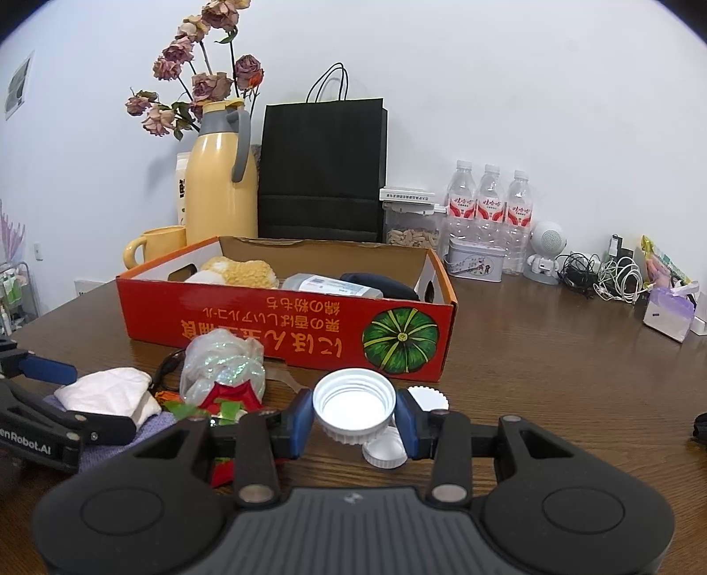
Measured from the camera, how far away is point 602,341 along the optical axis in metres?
0.357

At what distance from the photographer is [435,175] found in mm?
648

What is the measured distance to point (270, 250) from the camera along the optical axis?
18.62 inches

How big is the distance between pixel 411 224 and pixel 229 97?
18.03 inches

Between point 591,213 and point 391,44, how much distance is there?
60.0 centimetres

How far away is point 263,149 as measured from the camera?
1.948 feet

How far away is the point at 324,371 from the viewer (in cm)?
27.5

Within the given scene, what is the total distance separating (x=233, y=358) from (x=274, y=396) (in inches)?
2.16

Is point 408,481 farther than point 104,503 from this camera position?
Yes

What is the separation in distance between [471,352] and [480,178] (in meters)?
0.478

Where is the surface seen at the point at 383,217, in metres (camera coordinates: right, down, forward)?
(0.057, -0.198, 0.617)

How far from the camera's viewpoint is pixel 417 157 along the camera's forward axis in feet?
2.102

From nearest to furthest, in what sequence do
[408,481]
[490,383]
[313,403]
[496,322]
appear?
[313,403], [408,481], [490,383], [496,322]

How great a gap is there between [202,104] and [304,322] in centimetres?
52.7

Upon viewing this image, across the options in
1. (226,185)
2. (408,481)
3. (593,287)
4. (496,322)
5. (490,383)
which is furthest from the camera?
(593,287)

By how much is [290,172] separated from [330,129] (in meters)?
0.118

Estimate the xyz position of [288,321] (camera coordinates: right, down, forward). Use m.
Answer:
(-0.052, 0.002, 0.259)

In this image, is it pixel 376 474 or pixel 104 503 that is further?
pixel 376 474

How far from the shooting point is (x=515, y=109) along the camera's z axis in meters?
0.548

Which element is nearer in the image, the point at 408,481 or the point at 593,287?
the point at 408,481

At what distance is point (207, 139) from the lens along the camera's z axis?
46.9cm

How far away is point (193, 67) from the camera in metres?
0.618

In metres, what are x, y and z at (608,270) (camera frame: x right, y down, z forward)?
(0.563, -0.109, 0.563)
